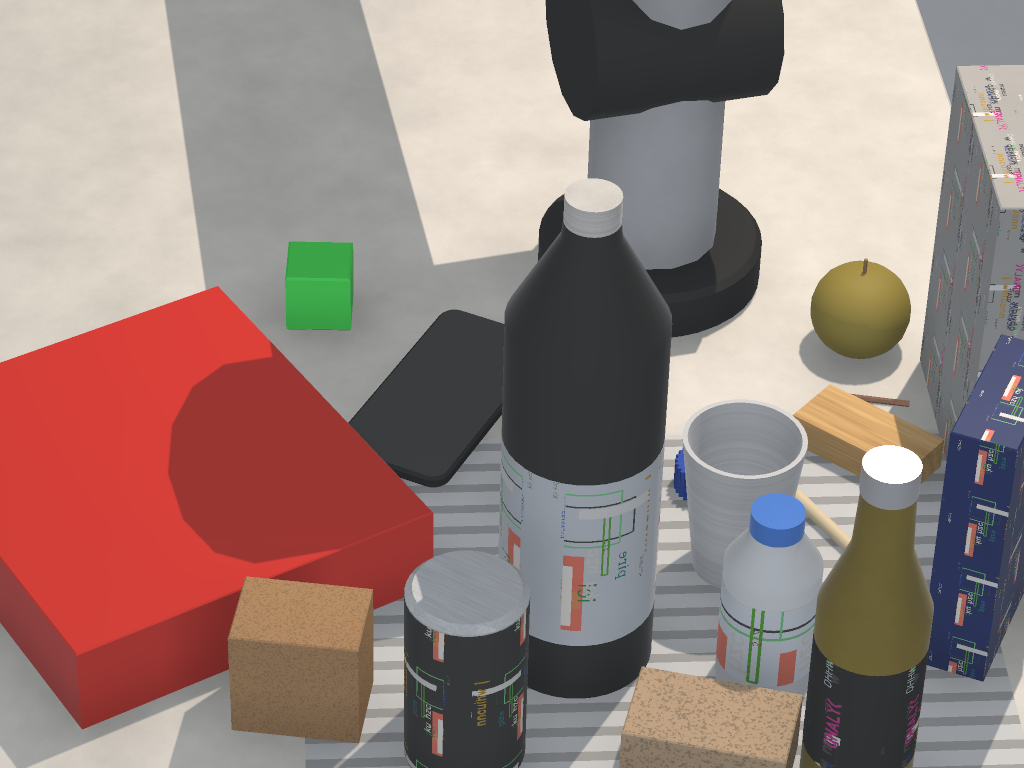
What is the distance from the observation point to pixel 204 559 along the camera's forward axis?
1.842m

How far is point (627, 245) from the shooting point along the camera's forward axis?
5.585 ft

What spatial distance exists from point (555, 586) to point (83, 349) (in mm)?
366

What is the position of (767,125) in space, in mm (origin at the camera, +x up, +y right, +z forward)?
(179, 177, 2296)

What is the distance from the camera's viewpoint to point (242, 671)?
178.8 cm

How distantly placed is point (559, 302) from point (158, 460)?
323mm

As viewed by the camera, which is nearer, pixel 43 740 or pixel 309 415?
pixel 43 740

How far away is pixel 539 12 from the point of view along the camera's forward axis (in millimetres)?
2405

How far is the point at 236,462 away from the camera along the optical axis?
190.9 cm

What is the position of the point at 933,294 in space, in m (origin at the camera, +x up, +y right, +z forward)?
(0.055, 0.260, 2.040)

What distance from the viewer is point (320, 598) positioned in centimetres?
180.0

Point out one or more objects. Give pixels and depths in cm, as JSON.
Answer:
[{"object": "bottle", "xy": [585, 449], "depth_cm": 173.1}, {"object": "block", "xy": [861, 430], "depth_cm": 200.1}]

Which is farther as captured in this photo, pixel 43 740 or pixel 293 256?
pixel 293 256

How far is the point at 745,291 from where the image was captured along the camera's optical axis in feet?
6.940

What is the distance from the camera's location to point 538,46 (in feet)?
7.773

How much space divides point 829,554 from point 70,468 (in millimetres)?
445

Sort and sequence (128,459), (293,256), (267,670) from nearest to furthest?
(267,670) → (128,459) → (293,256)

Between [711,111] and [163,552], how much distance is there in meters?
0.457
